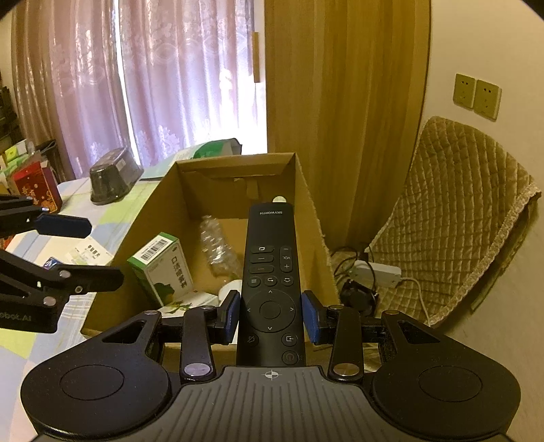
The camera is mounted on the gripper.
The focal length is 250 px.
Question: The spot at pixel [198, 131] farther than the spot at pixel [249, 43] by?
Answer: 34 centimeters

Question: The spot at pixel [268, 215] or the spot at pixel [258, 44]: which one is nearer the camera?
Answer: the spot at pixel [268, 215]

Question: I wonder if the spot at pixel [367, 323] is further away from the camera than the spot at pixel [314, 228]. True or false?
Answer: false

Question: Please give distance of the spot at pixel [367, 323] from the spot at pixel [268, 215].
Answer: 13 centimeters

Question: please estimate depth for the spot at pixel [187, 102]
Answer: 131 centimeters

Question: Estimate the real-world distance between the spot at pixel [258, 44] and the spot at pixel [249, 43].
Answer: 46 centimeters

